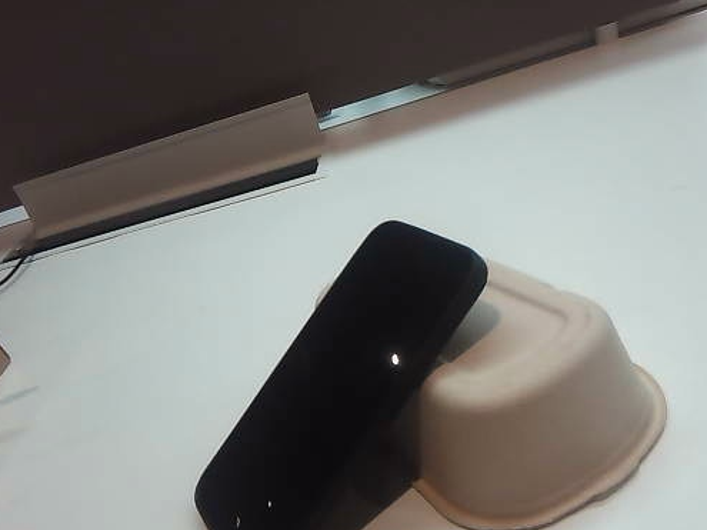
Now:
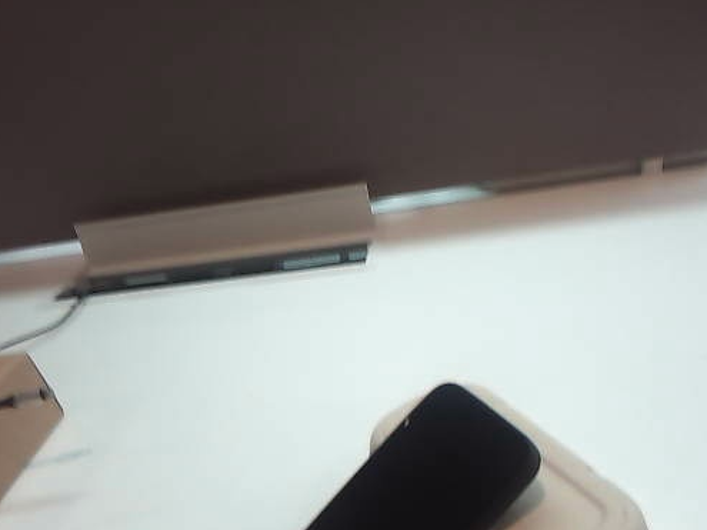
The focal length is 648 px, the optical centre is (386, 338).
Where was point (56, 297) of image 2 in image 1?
[2, 261]
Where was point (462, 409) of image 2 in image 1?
[402, 239]
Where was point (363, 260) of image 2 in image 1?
[314, 172]
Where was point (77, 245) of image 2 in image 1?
[22, 208]
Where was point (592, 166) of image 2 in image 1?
[543, 41]
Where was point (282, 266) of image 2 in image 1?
[229, 194]
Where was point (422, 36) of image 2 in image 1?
out of view
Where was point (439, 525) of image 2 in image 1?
[383, 359]
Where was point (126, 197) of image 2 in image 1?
[61, 148]
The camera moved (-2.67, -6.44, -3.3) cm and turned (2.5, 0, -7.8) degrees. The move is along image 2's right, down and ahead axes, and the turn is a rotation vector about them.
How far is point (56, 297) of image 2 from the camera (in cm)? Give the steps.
Same point in image 1: (2, 261)
Lens distortion: small
Without the rotation = (2, 261) rotated by (-2.5, 0, 7.8) degrees = (16, 238)
Parallax in y = 238 - 297 = -59 px
Pixels from centre = 238 - 338 = -100 px
Depth = (focal length × move down - pixels from centre × move ahead) / parallax = (648 × (-6.44) - (-100) × (-3.3)) / (-59) = (-4173.12 - 330) / (-59) = -4503.12 / (-59) = 76.3 cm
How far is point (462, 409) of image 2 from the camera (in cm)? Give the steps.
Same point in image 1: (402, 239)
Lens distortion: small
Without the rotation = (402, 239) rotated by (-2.5, 0, 7.8) degrees = (413, 271)
Parallax in y = 271 - 409 = -138 px
Pixels from centre = 271 - 338 = -67 px
Depth = (focal length × move down - pixels from centre × move ahead) / parallax = (648 × (-6.44) - (-67) × (-3.3)) / (-138) = (-4173.12 - 221.1) / (-138) = -4394.22 / (-138) = 31.8 cm
